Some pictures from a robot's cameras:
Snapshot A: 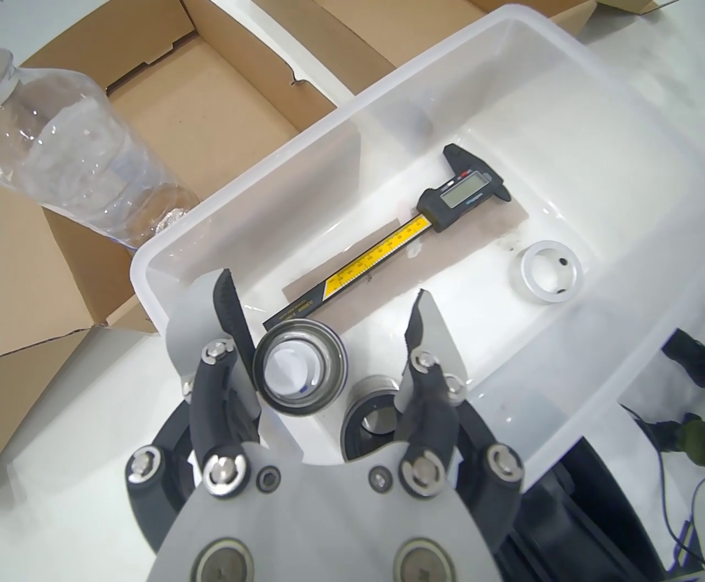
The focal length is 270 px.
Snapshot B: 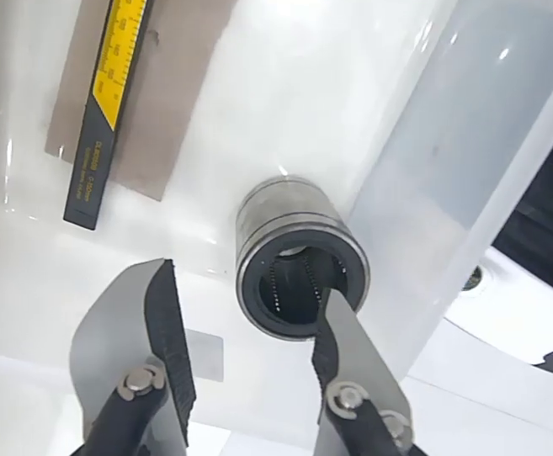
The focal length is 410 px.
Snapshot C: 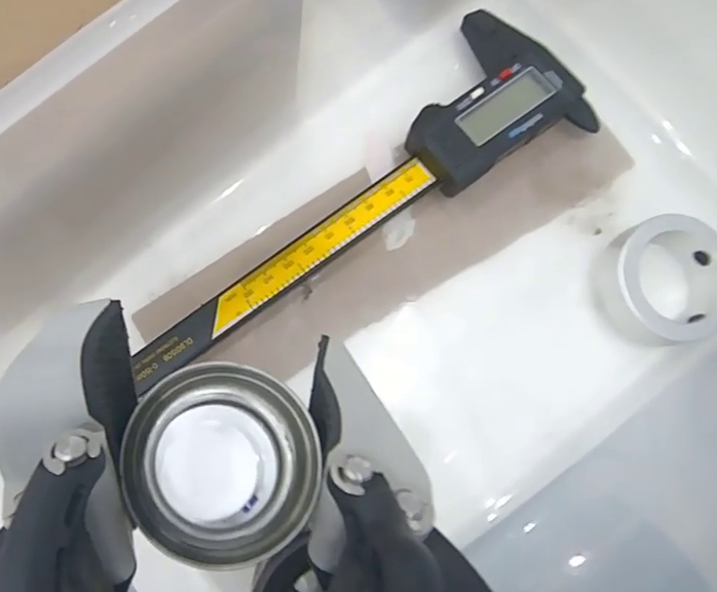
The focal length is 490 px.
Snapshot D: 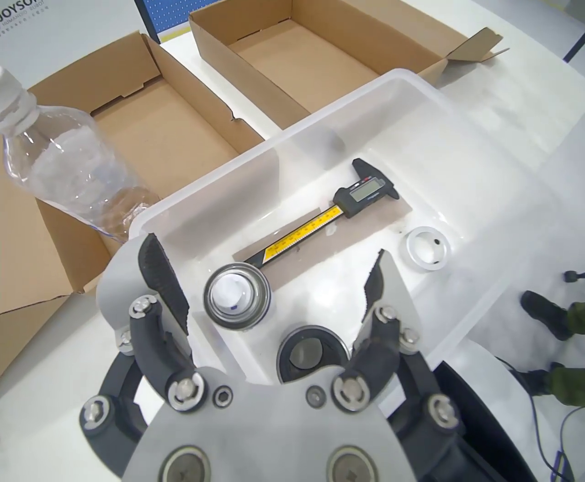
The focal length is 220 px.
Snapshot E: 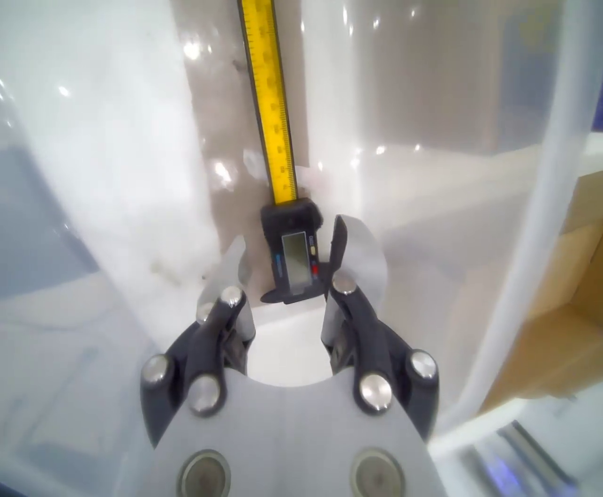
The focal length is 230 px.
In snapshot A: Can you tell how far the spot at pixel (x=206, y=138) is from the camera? ~262 millimetres
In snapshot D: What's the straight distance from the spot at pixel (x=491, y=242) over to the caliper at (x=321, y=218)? ~169 millimetres
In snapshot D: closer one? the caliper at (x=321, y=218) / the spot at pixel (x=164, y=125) The caliper at (x=321, y=218)
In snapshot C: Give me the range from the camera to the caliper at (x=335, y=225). ~205 millimetres
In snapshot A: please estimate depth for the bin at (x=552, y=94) ~173 millimetres
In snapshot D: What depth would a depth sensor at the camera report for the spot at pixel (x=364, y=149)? ~294 millimetres
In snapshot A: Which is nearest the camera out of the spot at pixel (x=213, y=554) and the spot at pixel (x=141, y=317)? The spot at pixel (x=213, y=554)
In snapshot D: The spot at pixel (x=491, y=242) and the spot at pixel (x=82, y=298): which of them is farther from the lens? The spot at pixel (x=82, y=298)
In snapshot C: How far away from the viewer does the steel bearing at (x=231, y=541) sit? ~95 millimetres
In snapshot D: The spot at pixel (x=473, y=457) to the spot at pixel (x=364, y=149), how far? ~807 millimetres
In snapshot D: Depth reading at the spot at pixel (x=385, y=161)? ~290 millimetres
